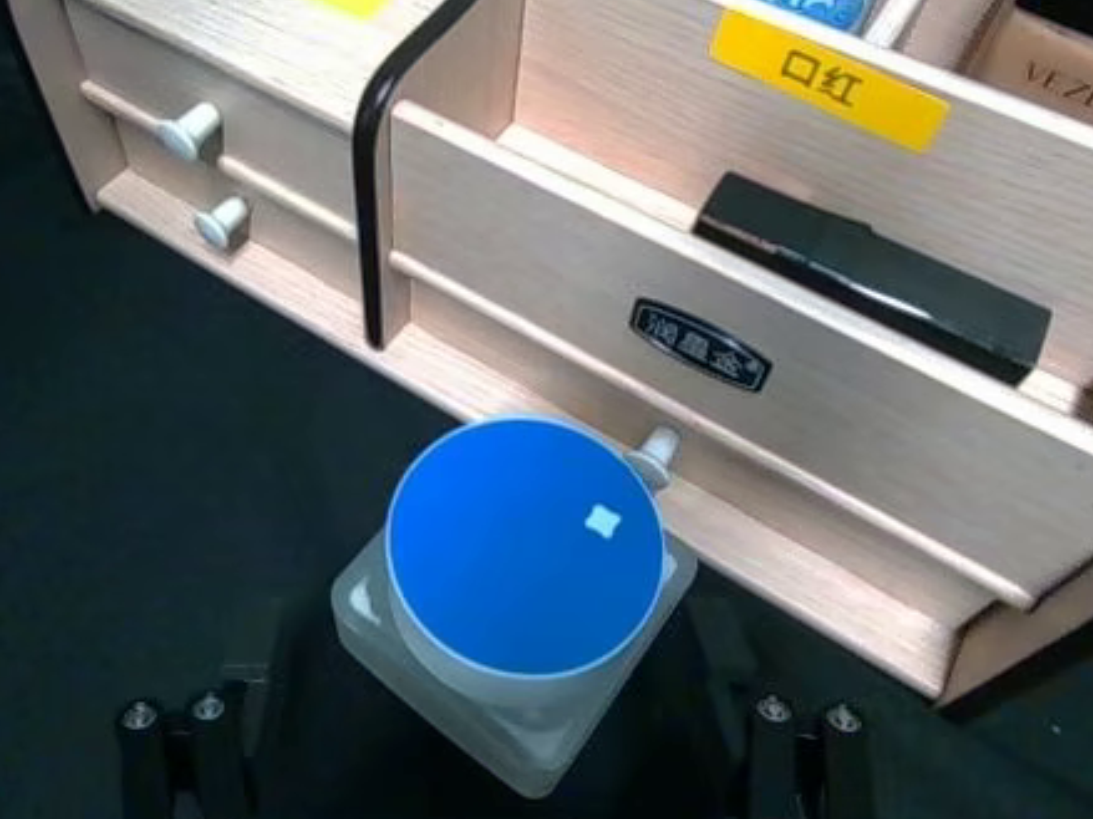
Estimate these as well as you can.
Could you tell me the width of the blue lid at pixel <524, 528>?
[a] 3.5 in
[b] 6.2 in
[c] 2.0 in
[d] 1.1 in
[c] 2.0 in
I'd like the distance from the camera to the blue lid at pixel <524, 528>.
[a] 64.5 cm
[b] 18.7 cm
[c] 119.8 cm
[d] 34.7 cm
[b] 18.7 cm
